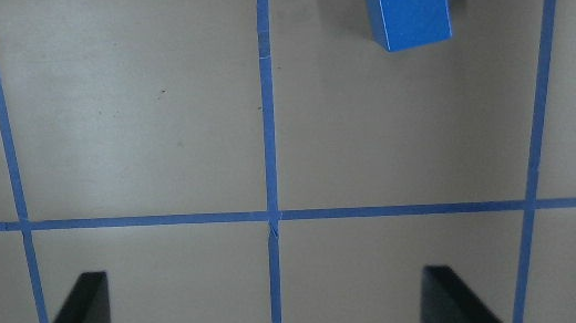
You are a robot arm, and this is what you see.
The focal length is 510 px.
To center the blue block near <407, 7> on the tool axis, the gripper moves 123 mm to the right and 101 mm up.
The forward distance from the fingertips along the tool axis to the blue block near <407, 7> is 238 mm.
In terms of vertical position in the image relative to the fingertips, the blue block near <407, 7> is further up.
